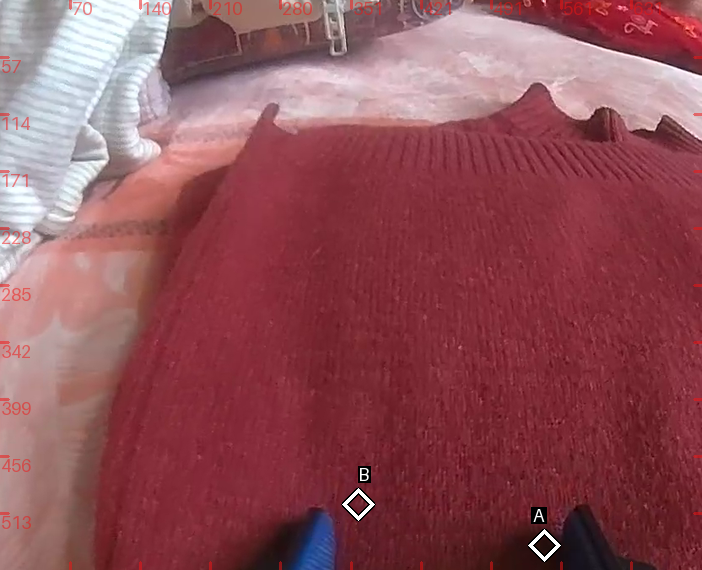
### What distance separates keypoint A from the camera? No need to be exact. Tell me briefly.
Approximately 0.11m.

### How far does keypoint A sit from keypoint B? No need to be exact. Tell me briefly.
Straight line: 0.05m.

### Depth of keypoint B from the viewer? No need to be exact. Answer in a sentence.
The depth is 0.12m.

